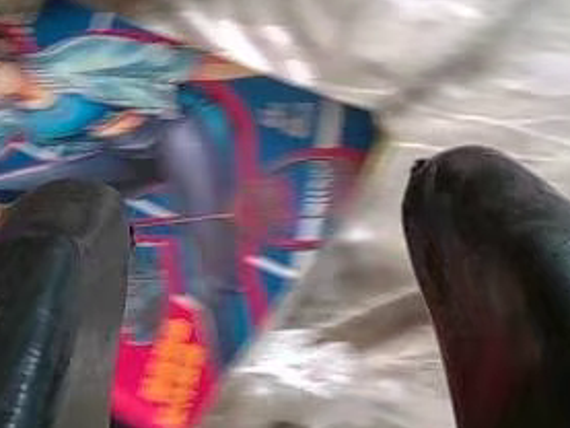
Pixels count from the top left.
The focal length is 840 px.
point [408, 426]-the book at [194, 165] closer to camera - point [408, 426]
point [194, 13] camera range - 14.8 inches
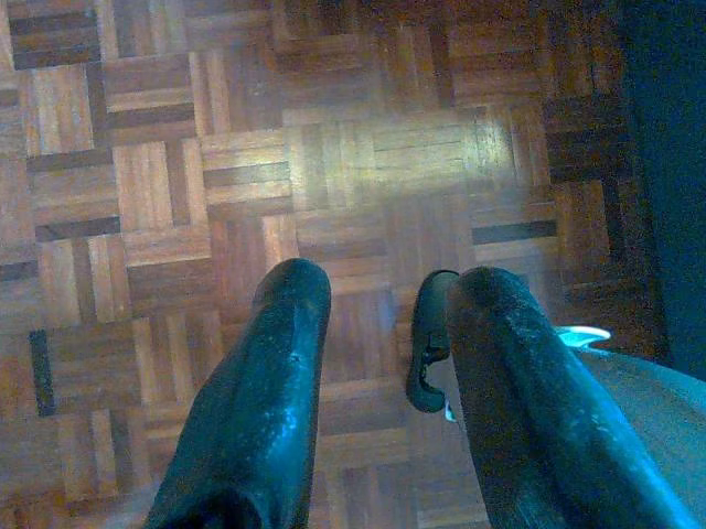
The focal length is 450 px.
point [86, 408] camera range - 25.2 inches
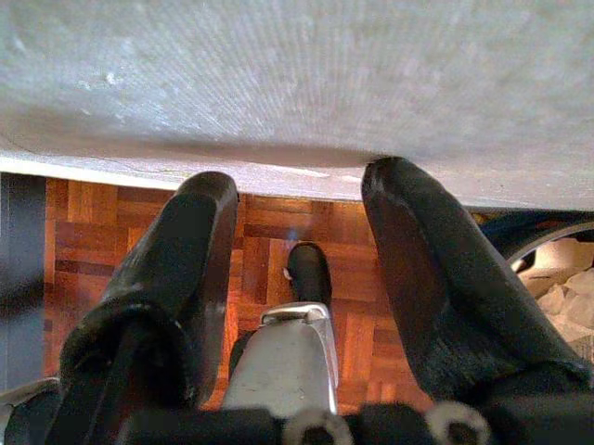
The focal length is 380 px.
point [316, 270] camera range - 24.6 inches
